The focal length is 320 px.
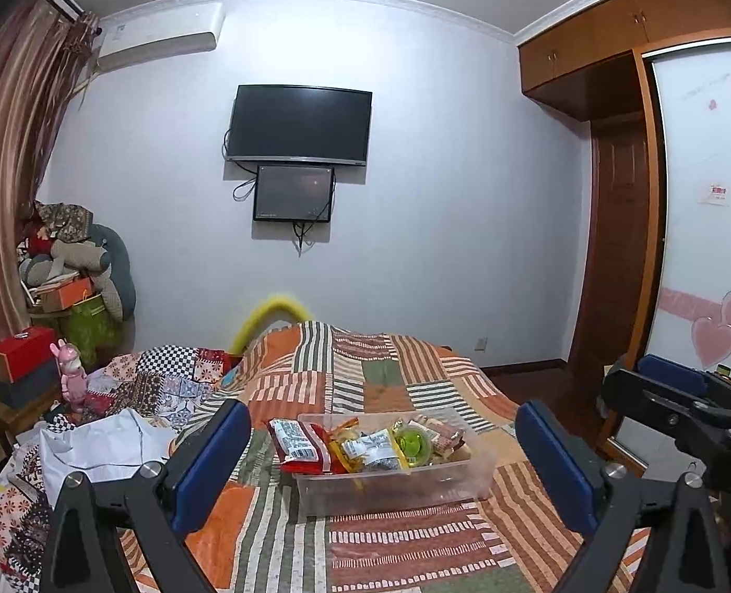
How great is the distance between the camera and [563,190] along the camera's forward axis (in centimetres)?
191.5

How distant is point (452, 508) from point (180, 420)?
2.635 feet

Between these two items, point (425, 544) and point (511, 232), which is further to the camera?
point (511, 232)

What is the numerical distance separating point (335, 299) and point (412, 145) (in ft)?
3.188

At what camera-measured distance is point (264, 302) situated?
167.6 cm

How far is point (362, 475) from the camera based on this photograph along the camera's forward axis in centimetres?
32.5

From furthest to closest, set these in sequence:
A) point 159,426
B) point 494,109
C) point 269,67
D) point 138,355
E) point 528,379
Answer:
1. point 528,379
2. point 494,109
3. point 269,67
4. point 138,355
5. point 159,426

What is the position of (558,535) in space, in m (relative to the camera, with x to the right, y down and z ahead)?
(0.230, 0.288, 0.253)

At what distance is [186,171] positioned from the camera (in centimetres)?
143.8

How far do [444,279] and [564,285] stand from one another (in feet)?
3.423

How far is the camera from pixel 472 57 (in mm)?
1592

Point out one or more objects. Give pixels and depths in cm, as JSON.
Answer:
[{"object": "bed", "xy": [399, 563], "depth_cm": 25.0}, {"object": "red packet", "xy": [300, 445], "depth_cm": 34.0}]

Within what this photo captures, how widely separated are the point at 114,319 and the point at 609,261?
3.080 m

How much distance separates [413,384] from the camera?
2.660 ft

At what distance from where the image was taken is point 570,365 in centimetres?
208.6

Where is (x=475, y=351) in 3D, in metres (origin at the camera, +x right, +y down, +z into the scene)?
(0.734, 0.362, 2.028)

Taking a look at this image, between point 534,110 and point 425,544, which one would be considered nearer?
point 425,544

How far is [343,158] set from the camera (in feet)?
5.038
